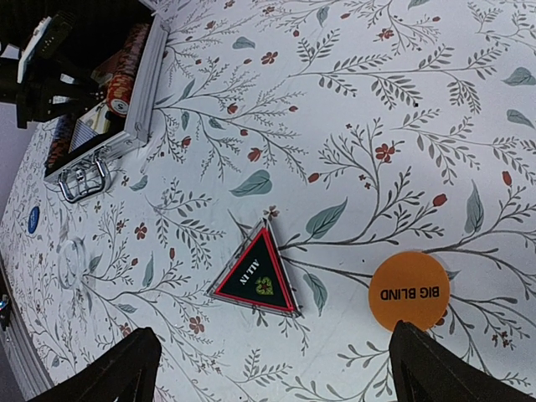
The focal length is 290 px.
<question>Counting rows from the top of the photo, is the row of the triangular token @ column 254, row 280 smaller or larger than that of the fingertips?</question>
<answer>Smaller</answer>
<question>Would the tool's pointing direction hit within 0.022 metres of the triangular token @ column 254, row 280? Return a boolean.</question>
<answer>False</answer>
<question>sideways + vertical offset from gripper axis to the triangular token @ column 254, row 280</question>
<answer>0.011 metres left / 0.040 metres down</answer>
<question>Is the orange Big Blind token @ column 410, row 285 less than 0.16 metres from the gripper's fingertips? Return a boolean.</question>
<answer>True</answer>
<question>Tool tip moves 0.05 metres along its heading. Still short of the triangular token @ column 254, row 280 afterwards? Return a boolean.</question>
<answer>True</answer>
